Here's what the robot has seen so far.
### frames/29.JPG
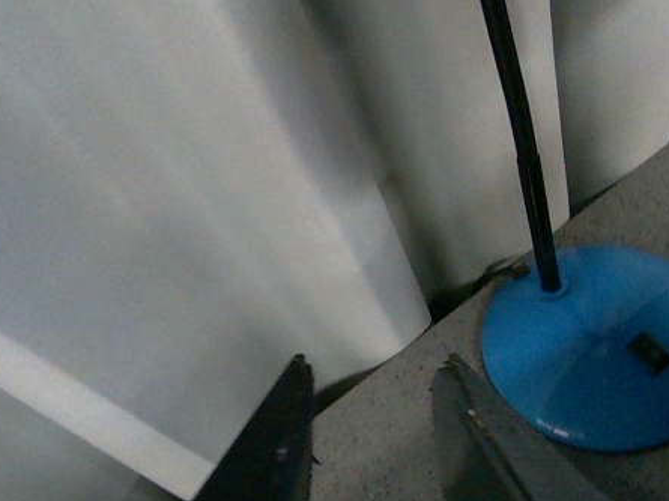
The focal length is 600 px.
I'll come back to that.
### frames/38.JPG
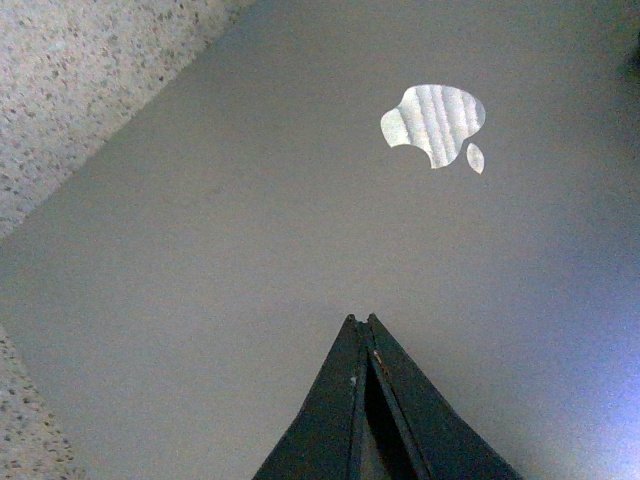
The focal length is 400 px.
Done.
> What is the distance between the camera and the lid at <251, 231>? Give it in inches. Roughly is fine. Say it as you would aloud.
five inches
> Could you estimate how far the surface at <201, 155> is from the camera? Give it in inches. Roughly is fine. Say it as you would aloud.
six inches
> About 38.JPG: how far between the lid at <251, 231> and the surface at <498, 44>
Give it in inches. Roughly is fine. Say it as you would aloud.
four inches
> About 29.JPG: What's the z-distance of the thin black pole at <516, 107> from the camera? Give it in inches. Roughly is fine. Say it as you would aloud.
ten inches
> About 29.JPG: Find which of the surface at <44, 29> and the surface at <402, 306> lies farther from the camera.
the surface at <402, 306>
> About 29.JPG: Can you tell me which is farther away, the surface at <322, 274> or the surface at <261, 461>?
the surface at <322, 274>
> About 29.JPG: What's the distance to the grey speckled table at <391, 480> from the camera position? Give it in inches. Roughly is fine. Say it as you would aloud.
fifteen inches
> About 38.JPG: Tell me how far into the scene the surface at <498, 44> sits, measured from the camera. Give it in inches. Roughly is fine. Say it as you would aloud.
five inches
